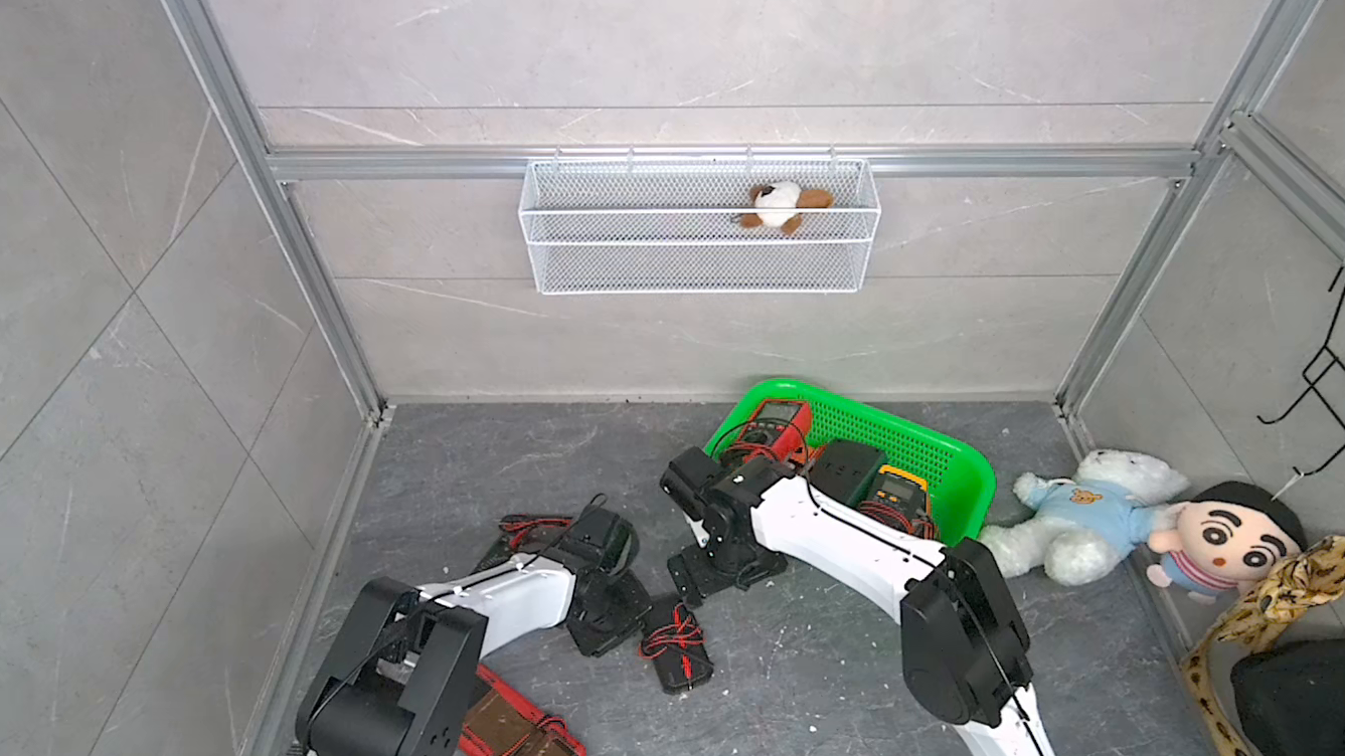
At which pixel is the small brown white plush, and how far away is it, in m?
(774, 204), 0.890 m
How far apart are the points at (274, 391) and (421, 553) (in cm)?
29.5
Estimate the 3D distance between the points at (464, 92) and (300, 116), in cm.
20.8
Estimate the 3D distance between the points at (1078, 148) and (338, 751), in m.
1.042
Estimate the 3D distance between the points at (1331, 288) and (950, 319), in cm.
47.1
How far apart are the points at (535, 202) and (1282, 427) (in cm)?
92.0
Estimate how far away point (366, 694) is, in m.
0.499
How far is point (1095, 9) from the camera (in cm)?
81.6
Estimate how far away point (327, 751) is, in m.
0.492
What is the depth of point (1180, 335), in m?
1.010
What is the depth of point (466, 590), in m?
0.564
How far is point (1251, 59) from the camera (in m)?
0.838
